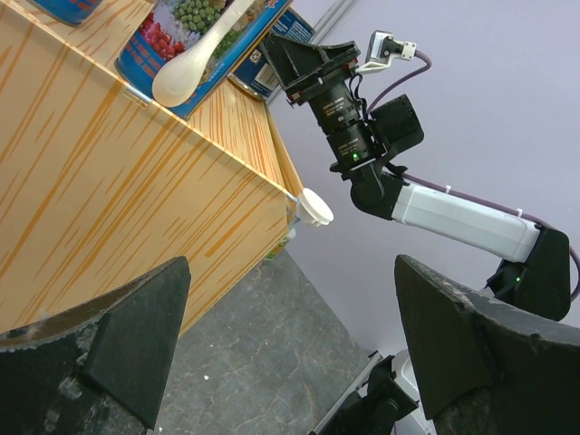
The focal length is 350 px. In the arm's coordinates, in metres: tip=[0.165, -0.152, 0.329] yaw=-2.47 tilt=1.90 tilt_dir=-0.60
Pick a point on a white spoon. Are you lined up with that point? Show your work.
White spoon: at (195, 63)
Where the gripper would land if lowered vertically: below the image
Error right in the image: about -0.095 m
Error up in the image: about 0.117 m
Image right, in the arm's axes = (cos(yaw), sin(yaw)) = (cos(-2.47), sin(-2.47)) = (-0.783, -0.622)
Image up, in the arm's axes = (-sin(yaw), cos(yaw)) = (0.622, -0.783)
Move = error right * image right + error up * image up = -0.095 * (-0.783, -0.622) + 0.117 * (0.622, -0.783) = (0.147, -0.033) m
Goal = tip + move = (0.165, -0.152) + (0.147, -0.033) = (0.312, -0.185) m
Length of the move = sqrt(0.147^2 + (-0.033)^2) = 0.151 m
Lined up (within 0.02 m)? 0.151 >= 0.02, so no
